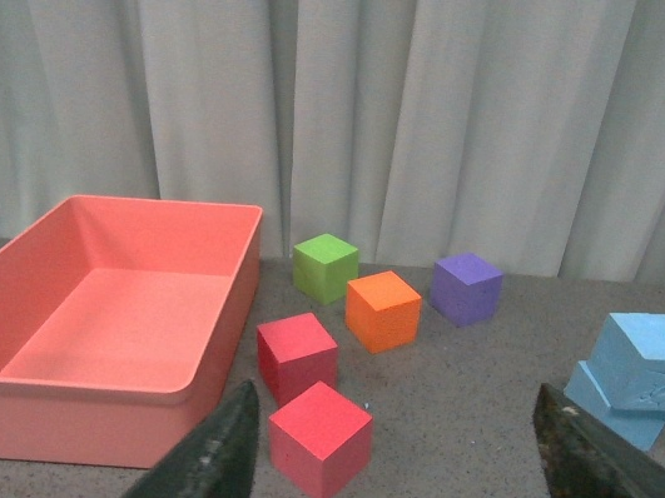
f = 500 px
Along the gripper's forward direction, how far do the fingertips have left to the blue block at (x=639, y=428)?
About 24.7 cm
